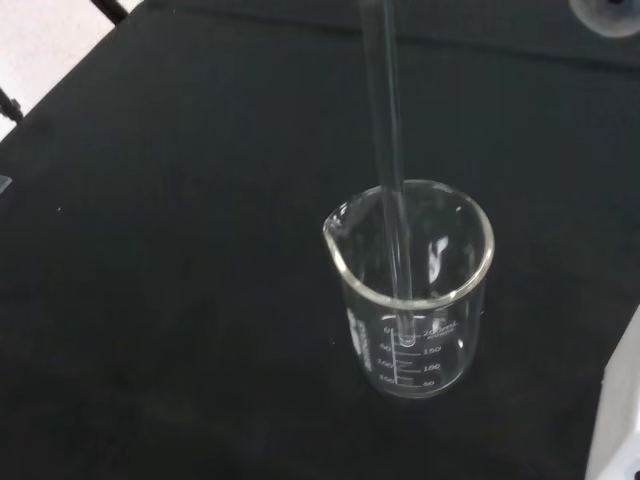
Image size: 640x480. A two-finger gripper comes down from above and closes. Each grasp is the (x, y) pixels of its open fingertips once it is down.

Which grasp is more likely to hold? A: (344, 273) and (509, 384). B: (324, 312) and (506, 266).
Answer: B

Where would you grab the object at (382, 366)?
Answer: [[309, 279], [509, 273]]

